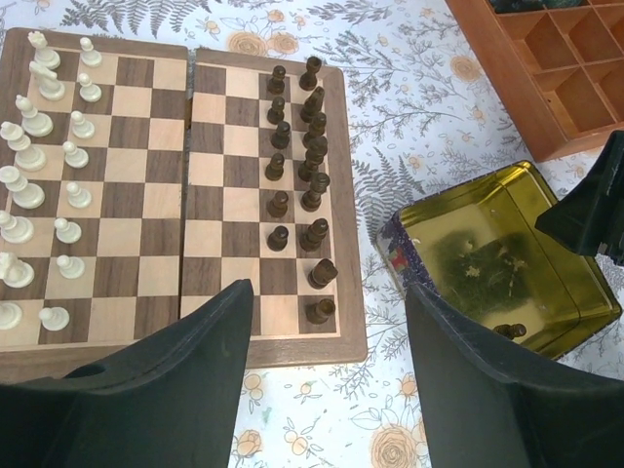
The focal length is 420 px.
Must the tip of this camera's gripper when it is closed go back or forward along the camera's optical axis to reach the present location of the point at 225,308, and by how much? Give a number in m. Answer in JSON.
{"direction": "back", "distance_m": 0.036}

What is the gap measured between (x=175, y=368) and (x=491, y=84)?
53.6 cm

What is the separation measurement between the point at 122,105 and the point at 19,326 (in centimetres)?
18.8

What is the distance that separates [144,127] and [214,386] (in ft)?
1.019

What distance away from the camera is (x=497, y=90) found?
0.498 metres

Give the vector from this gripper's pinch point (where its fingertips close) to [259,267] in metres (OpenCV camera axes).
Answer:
(-0.048, 0.006, 0.188)

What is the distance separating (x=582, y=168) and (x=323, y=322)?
0.389 metres

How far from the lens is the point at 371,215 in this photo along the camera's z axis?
1.326ft

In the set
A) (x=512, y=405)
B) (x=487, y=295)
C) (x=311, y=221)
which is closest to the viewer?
(x=512, y=405)

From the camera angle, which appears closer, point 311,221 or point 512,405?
point 512,405

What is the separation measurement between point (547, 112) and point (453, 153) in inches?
4.38

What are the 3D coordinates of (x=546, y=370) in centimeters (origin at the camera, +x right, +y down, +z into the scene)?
(4.1, 2.4, 7.0)

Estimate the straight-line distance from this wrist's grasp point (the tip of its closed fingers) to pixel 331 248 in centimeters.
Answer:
20.8

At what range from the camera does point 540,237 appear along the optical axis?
0.409 meters

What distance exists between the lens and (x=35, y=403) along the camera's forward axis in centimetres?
4.4

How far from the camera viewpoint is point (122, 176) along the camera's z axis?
1.115 feet

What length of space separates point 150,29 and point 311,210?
0.823 ft

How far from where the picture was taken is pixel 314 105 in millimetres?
374

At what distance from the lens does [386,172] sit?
0.425 meters

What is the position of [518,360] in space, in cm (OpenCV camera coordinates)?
(3.9, 2.4, 7.7)

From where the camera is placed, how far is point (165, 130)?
36.1 cm

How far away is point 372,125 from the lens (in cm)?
44.3

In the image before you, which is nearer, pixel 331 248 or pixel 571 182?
pixel 331 248

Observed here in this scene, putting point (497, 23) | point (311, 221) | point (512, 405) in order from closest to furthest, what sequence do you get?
point (512, 405), point (311, 221), point (497, 23)

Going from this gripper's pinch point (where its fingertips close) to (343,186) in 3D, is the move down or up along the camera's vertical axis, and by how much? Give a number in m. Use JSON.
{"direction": "up", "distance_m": 0.063}

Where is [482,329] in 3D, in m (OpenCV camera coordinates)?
(0.041, 0.023, 0.097)
